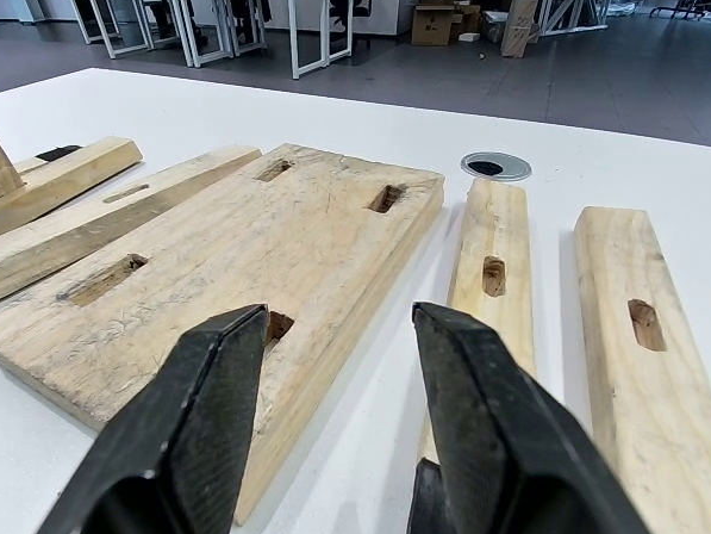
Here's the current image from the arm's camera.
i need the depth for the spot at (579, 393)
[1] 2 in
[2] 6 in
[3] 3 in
2

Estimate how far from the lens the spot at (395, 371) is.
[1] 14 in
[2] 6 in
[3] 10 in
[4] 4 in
2

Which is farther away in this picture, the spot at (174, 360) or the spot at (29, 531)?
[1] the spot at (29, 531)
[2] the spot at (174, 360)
1

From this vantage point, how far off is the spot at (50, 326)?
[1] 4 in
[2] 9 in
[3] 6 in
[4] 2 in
3

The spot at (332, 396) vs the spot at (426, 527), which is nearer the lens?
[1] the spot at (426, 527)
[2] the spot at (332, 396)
1

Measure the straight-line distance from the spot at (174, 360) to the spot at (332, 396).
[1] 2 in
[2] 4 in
2

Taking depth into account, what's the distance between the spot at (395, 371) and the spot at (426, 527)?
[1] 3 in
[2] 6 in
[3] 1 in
1

